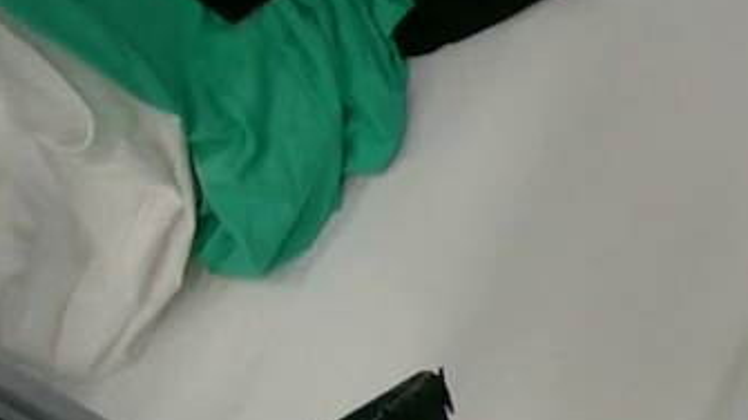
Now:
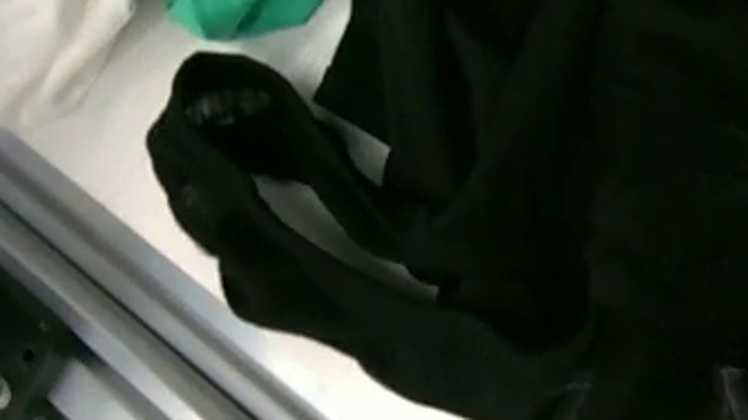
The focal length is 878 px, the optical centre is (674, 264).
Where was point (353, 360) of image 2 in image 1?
out of view
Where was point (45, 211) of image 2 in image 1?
out of view
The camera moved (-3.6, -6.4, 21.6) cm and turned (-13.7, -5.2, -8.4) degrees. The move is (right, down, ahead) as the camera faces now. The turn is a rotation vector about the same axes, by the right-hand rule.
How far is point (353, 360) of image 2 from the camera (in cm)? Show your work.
Match in image 1: out of view, so can't triangulate
Depth ≈ 32.8 cm
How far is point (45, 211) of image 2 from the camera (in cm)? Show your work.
Match in image 1: out of view, so can't triangulate
Depth ≈ 38.0 cm
